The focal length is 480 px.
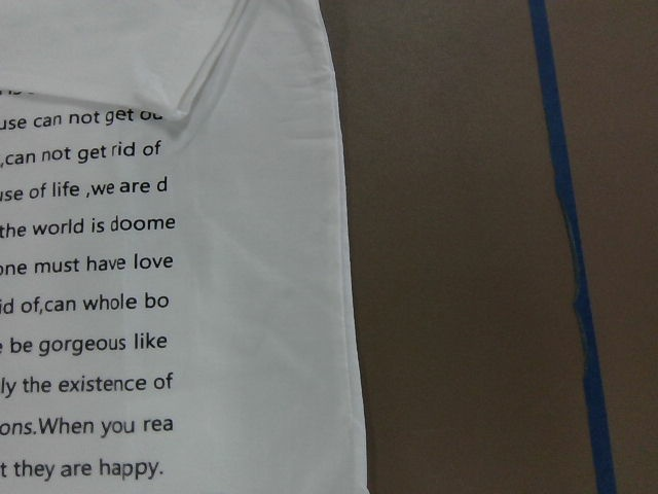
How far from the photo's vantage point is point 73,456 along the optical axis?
261 millimetres

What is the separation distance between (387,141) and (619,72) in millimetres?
142

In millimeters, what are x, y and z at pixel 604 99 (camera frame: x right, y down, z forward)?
(159, -85, 276)

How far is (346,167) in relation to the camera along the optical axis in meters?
0.278

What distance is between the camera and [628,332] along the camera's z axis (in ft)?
0.838

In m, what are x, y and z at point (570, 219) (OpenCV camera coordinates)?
(0.134, -0.014, 0.266)

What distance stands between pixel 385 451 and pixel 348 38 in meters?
0.239

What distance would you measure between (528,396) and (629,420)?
0.173 feet

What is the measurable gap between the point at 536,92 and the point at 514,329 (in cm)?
13.9

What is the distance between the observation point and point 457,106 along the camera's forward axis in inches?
11.02

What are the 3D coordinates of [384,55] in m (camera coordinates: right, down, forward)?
(0.032, -0.115, 0.287)

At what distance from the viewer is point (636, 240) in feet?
0.862

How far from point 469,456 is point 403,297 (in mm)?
89

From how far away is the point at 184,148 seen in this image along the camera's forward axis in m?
0.285

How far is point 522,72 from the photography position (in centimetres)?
28.1

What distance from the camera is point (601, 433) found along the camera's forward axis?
249 mm

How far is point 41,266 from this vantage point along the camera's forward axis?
27.9 cm

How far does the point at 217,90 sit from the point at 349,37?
0.086m

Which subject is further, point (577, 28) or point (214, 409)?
point (577, 28)

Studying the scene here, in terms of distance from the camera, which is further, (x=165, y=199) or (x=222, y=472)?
(x=165, y=199)

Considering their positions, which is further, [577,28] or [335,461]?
[577,28]
